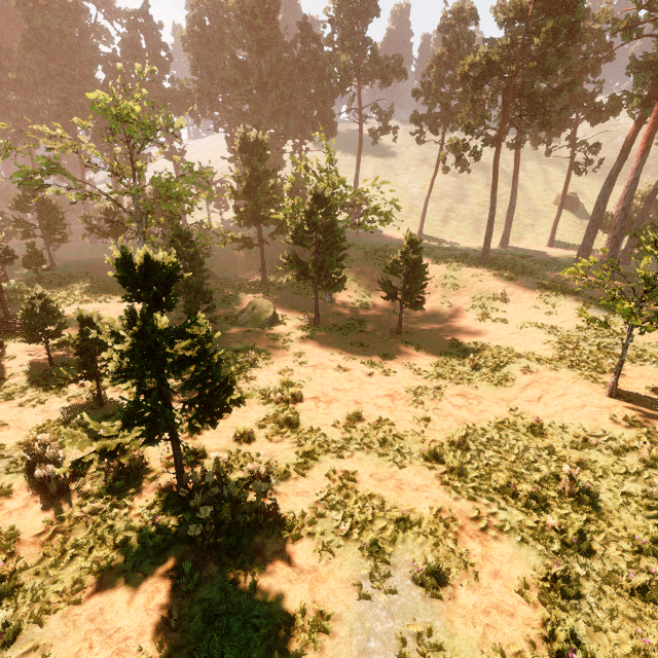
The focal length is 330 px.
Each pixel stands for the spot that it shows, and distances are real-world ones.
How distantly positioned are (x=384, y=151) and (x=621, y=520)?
86373 mm

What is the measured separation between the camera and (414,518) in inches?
307

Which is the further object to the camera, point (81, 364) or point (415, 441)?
point (81, 364)

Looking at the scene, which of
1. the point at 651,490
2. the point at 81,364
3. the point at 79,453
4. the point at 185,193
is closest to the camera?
the point at 651,490

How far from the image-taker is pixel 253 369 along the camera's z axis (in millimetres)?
15562

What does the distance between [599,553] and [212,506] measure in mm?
8342

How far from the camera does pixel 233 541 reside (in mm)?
7094

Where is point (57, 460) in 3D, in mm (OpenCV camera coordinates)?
(-7762, 3742, 9391)

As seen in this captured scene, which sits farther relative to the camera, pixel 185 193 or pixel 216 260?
pixel 216 260

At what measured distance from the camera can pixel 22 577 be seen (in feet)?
20.9

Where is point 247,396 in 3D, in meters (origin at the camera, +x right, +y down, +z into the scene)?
(-1.98, 1.63, 7.97)

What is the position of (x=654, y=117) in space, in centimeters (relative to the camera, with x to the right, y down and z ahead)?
(2372, -1540, 2398)

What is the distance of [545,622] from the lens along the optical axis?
5.82 metres

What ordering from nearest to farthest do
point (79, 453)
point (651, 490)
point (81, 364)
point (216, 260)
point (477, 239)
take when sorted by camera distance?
point (651, 490) → point (79, 453) → point (81, 364) → point (216, 260) → point (477, 239)

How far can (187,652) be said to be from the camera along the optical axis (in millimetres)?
5328

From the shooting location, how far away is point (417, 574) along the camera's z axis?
250 inches

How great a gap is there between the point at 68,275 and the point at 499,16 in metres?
42.6

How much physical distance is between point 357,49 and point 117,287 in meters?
37.7

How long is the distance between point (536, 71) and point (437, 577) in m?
35.0

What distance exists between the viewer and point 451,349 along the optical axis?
18672mm

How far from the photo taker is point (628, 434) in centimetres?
1020

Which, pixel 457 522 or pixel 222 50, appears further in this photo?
pixel 222 50

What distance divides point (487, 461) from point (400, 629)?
17.9 feet
